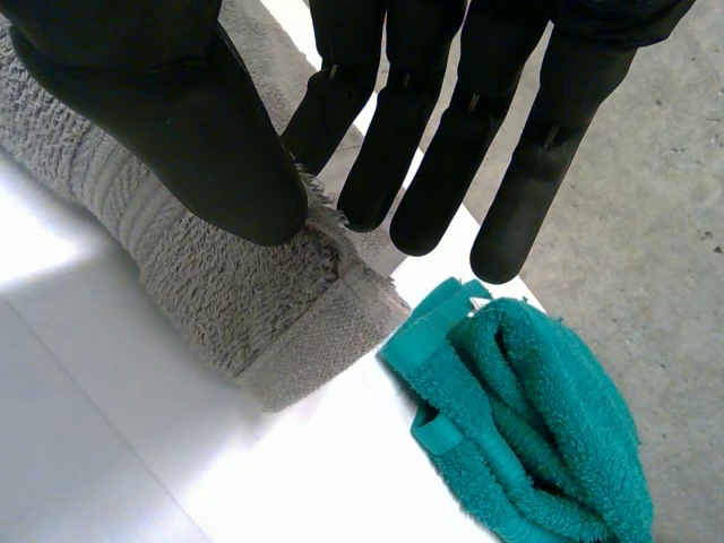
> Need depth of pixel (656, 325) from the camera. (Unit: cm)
Maybe 59.1 centimetres.
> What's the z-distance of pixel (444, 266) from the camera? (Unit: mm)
The camera is 435 millimetres from pixel (444, 266).
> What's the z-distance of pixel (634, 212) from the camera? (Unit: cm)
Close to 55.6 centimetres.
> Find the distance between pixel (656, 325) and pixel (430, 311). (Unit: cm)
44.0 centimetres or so.
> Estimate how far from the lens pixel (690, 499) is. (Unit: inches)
Depth: 25.8 inches.
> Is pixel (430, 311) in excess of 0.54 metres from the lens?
no
